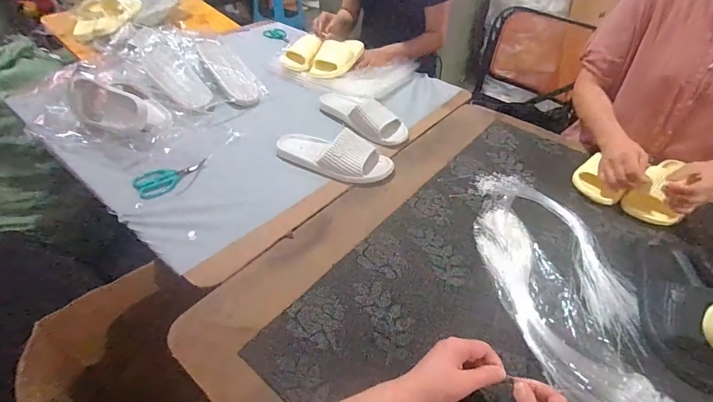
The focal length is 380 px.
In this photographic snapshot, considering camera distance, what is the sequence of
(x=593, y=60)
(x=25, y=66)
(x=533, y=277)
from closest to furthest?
1. (x=533, y=277)
2. (x=593, y=60)
3. (x=25, y=66)

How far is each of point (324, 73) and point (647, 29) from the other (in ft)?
2.68

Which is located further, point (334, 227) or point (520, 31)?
point (520, 31)

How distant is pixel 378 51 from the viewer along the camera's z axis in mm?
1313

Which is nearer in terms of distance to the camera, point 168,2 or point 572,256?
point 572,256

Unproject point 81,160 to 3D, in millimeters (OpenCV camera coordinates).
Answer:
(-624, -93, 858)

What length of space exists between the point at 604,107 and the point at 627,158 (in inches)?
6.33

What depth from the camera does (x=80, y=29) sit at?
1287 millimetres

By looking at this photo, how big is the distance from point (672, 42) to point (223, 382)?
42.86 inches

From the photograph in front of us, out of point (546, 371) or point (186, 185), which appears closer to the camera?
point (546, 371)

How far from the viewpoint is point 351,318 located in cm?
59.6

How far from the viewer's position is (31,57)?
1.27 m

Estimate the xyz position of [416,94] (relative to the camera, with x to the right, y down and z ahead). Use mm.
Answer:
(185, -332, 1176)

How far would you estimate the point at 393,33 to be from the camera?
4.833 ft

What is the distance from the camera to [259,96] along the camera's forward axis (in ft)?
3.58

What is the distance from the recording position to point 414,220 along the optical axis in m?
0.75

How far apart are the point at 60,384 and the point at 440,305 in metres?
0.62

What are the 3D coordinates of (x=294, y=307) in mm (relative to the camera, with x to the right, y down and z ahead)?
(-99, 171, 605)

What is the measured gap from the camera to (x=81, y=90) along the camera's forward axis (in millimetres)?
902

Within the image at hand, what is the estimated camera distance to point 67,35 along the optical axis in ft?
4.14

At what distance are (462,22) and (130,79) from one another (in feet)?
6.43

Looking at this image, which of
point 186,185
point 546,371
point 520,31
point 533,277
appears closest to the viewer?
point 546,371

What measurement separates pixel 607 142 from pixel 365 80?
0.67m
